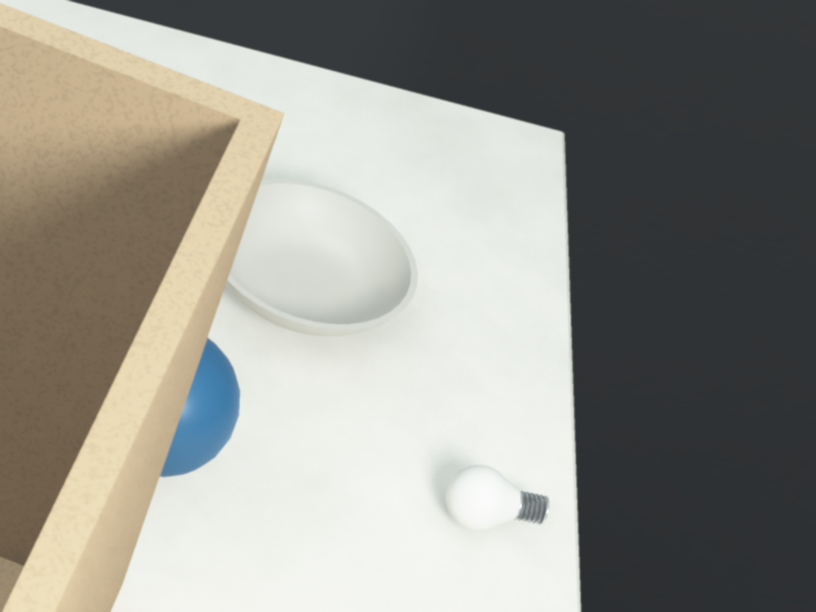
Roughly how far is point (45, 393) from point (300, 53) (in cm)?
160.9

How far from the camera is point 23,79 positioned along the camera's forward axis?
0.753 meters

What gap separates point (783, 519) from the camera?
2.131m

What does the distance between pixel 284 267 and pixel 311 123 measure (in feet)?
0.355

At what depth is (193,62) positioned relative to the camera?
1.133 metres

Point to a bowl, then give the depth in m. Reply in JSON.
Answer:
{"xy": [321, 261], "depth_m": 1.051}

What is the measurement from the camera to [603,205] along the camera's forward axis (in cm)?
238.4

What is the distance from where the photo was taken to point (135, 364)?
2.148ft

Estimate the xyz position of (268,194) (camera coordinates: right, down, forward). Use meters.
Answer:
(-0.058, -0.047, 1.050)

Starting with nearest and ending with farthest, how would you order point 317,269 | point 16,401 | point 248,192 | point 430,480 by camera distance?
point 248,192 < point 16,401 < point 430,480 < point 317,269

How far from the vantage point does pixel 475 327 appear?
1.056 metres

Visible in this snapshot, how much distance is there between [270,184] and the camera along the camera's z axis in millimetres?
1049

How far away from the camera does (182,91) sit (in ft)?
2.450

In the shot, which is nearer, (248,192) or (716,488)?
(248,192)

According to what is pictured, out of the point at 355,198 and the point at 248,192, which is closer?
the point at 248,192

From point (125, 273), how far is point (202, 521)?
16.4 centimetres

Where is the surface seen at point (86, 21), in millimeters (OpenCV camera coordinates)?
(-145, -129, 1131)

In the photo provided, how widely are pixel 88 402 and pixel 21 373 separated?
0.078 ft
